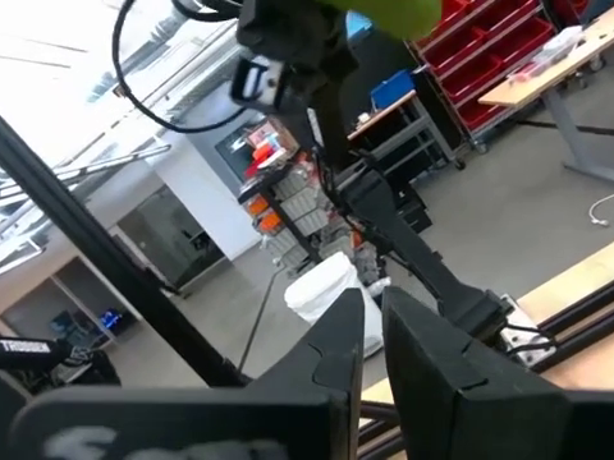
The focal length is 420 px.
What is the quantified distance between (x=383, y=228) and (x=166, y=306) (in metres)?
0.34

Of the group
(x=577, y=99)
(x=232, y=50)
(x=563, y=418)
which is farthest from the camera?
(x=232, y=50)

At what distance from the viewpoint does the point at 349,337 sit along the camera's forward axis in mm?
74

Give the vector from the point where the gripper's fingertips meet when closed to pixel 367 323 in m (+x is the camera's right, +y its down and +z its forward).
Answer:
(0.351, 0.546, 2.353)

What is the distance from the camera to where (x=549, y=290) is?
2.364ft

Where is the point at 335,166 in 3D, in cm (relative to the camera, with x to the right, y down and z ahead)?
(4.4, -9.4, 61.6)

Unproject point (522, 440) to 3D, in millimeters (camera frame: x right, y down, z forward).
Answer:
(22, 21, 40)

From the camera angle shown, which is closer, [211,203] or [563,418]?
[563,418]

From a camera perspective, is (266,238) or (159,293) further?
(266,238)

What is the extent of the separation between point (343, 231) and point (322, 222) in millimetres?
298

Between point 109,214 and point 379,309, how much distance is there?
404.9cm

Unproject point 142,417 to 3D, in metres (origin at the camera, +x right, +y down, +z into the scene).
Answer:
(-0.014, 0.016, 0.035)

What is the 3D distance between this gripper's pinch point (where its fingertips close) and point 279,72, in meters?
0.23

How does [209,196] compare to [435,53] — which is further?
[209,196]

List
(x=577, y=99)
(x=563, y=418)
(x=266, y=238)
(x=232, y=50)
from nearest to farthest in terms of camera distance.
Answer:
(x=563, y=418)
(x=266, y=238)
(x=577, y=99)
(x=232, y=50)

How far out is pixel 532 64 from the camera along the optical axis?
7.723 feet

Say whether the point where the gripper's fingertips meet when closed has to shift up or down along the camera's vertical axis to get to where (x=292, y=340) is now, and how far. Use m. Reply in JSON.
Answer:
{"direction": "down", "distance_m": 0.876}

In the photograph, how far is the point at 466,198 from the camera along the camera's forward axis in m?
3.52

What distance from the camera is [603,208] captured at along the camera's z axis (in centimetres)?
217.6

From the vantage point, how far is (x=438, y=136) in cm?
415.3

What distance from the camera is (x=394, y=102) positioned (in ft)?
13.06

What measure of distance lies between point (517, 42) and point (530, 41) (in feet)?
0.37

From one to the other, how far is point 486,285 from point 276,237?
4.299 feet

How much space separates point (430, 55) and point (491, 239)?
219.5 cm

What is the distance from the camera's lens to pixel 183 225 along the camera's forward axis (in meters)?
5.56

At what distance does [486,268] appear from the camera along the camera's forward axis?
2.45 metres

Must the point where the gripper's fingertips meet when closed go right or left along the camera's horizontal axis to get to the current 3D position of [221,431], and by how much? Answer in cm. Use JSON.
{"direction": "left", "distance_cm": 2.4}
